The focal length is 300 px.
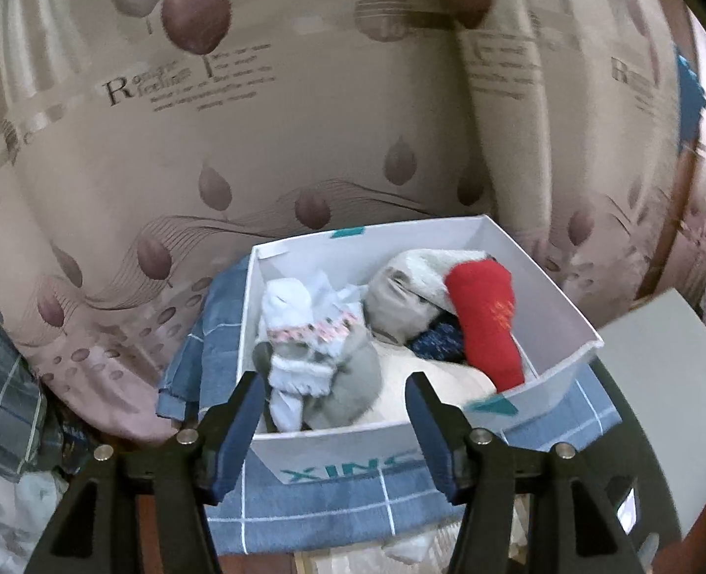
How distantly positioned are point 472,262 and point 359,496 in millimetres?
228

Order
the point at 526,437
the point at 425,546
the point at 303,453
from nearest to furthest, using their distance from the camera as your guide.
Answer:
1. the point at 303,453
2. the point at 526,437
3. the point at 425,546

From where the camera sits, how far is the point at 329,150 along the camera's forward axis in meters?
0.413

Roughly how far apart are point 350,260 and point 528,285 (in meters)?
0.210

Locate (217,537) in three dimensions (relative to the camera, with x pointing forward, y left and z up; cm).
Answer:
(17.8, 11.5, -22.0)

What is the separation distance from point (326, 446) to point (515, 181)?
360mm

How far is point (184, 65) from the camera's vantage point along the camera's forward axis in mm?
270

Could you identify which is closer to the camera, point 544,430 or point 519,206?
point 544,430

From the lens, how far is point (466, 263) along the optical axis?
0.844 feet

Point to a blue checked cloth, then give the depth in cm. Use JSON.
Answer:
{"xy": [329, 512], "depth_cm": 20.3}

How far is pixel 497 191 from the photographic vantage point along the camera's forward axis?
1.226 feet

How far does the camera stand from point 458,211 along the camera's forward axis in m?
0.543

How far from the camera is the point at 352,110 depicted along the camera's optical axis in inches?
14.52

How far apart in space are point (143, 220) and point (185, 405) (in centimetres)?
33.0

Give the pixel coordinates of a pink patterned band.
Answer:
(304, 334)

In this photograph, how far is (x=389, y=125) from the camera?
0.390 metres

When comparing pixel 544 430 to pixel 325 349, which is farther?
pixel 544 430

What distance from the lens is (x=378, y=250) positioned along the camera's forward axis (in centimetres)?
36.1

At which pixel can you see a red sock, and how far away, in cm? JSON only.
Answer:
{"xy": [487, 320], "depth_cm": 23.6}

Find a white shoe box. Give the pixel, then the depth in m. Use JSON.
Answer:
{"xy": [339, 453], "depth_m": 0.187}

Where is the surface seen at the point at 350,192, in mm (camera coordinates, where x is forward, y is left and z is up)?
(476, 3, 153)
